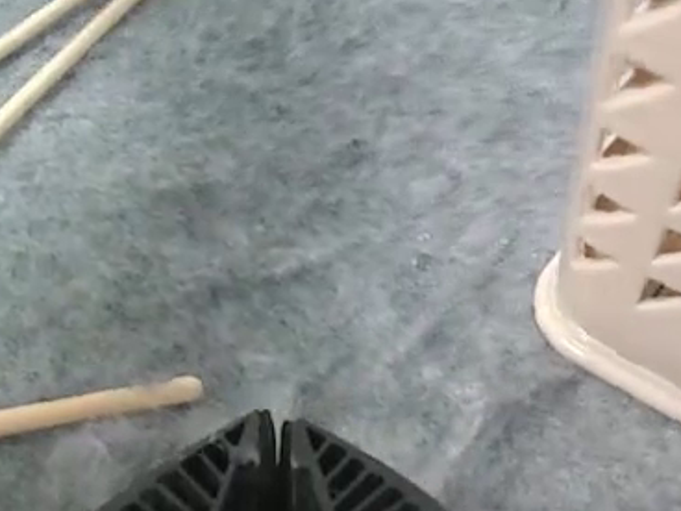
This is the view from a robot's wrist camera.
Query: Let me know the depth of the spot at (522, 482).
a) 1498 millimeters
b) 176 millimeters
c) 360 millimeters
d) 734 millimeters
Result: b) 176 millimeters
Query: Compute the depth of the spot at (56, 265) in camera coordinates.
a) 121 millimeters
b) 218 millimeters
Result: b) 218 millimeters
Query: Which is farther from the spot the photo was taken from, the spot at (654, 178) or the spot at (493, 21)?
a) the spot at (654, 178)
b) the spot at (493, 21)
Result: b) the spot at (493, 21)
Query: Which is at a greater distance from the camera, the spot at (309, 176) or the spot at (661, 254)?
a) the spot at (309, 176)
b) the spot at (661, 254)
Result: a) the spot at (309, 176)
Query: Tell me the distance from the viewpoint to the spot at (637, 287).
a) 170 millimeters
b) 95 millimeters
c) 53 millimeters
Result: a) 170 millimeters
